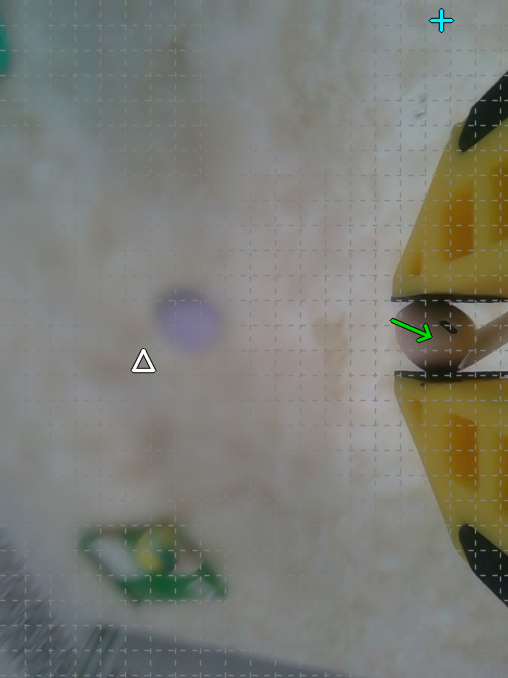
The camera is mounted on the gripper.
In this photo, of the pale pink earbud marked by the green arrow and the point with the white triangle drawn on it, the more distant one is the point with the white triangle drawn on it.
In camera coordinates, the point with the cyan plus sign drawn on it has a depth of 22.0 cm.
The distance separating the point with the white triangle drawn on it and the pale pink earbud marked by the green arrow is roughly 33.0 cm.
